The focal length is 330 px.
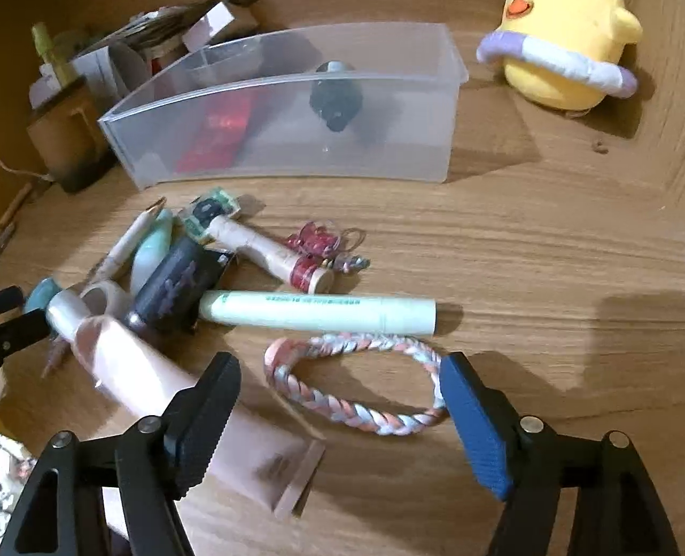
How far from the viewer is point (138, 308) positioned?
128 mm

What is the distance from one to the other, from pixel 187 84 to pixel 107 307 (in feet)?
0.826

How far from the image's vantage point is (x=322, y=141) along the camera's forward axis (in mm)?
187

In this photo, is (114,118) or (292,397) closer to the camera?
(292,397)

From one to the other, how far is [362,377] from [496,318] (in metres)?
0.066

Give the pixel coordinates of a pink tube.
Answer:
(169,390)

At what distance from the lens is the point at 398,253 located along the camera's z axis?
0.166 m

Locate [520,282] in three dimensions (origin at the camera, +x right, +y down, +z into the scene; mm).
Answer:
(88, 2, 146)

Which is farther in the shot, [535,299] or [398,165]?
[398,165]

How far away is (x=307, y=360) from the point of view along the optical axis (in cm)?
13.8

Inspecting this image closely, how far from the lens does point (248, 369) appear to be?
13.8cm

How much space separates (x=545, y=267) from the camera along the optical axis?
15.0 centimetres

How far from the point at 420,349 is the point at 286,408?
60 mm

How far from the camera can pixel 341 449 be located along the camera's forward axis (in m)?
0.113

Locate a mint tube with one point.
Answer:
(317,312)

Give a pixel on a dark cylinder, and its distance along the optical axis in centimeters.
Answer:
[172, 288], 13.1 centimeters

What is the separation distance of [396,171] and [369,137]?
29 mm

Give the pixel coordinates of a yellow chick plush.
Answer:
(565,35)

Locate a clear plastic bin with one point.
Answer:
(289, 107)

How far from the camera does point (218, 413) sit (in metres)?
0.086

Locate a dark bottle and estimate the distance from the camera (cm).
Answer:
(336, 98), 16.0 cm

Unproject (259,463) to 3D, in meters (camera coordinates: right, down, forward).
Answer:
(-0.030, 0.067, 0.102)

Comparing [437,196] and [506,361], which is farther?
[437,196]
